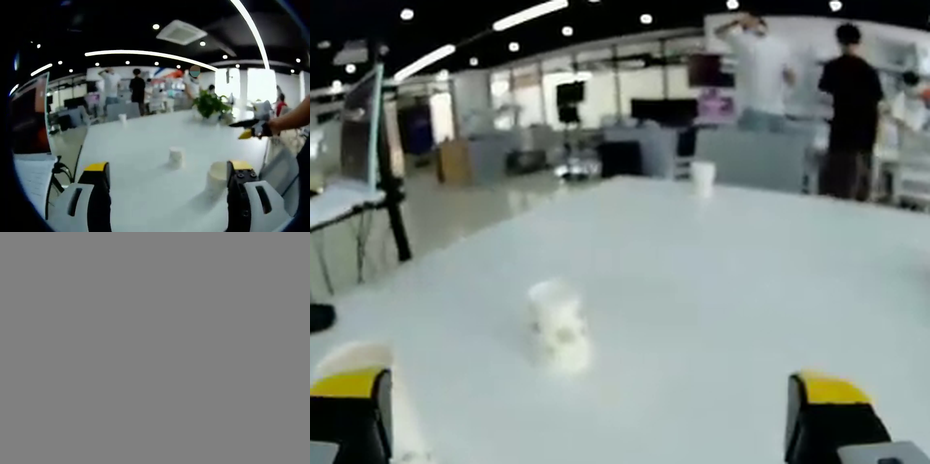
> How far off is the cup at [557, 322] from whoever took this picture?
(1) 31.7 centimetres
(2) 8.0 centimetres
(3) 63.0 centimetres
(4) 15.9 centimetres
(1) 31.7 centimetres
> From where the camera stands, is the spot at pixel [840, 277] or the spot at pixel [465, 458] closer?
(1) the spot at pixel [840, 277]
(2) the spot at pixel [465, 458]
(2) the spot at pixel [465, 458]
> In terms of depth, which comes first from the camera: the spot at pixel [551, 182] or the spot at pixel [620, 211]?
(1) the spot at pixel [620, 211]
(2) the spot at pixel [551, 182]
(1) the spot at pixel [620, 211]
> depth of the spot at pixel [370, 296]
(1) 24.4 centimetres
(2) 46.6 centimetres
(2) 46.6 centimetres
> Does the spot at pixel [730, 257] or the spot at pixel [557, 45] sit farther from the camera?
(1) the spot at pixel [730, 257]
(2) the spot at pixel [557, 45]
(2) the spot at pixel [557, 45]
